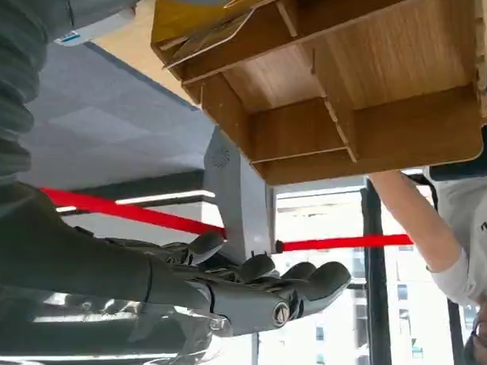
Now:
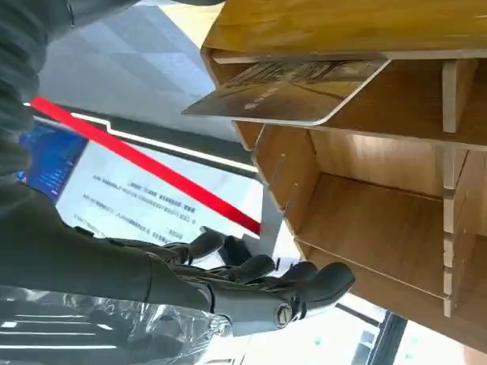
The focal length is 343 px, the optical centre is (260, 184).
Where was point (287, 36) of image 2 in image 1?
[199, 18]
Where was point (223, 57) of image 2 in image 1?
[166, 44]
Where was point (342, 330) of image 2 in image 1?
[334, 307]
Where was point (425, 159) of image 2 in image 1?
[305, 73]
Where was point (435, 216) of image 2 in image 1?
[325, 108]
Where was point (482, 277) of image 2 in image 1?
[365, 132]
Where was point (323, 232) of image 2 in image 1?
[265, 149]
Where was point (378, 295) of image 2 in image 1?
[314, 173]
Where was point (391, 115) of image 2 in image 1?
[268, 41]
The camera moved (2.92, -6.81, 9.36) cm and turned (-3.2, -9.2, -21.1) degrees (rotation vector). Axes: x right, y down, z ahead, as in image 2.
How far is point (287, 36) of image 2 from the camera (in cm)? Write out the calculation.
Match in image 1: (199, 18)
Lens distortion: small
With the camera's turn undone = (199, 18) rotated by (3.2, 9.2, 21.1) degrees = (321, -7)
Disparity in y = -7 - 36 = -43 px
Pixels from centre = -7 - 184 = -191 px
Depth = (focal length * move down - pixels from centre * move ahead) / disparity = (343 * (-6.81) - (-191) * 9.36) / (-43) = (-2335.83 - (-1787.76)) / (-43) = -548.07 / (-43) = 12.7 cm
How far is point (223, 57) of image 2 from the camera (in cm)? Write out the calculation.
Match in image 1: (166, 44)
Lens distortion: small
With the camera's turn undone = (166, 44) rotated by (3.2, 9.2, 21.1) degrees = (280, 9)
Disparity in x = 280 - 223 = 57 px
Pixels from centre = 280 - 260 = 20 px
Depth = (focal length * move right - pixels from centre * move ahead) / disparity = (343 * 2.92 - 20 * 9.36) / 57 = (1001.56 - 187.2) / 57 = 814.36 / 57 = 14.3 cm
